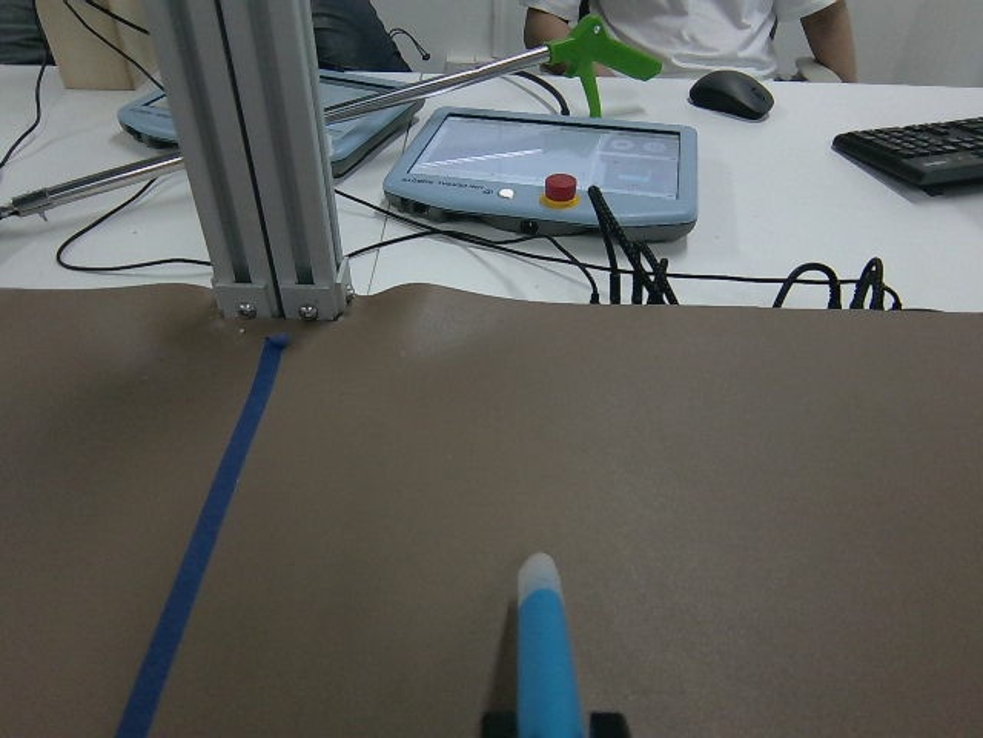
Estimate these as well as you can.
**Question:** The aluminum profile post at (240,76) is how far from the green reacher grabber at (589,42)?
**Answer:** 621 mm or so.

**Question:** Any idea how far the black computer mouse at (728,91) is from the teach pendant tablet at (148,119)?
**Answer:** Roughly 705 mm in a straight line.

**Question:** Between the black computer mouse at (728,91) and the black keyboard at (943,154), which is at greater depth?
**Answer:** Looks like the black computer mouse.

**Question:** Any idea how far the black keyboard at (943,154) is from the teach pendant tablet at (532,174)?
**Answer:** Straight line: 451 mm.

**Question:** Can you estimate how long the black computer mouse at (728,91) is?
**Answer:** About 102 mm.

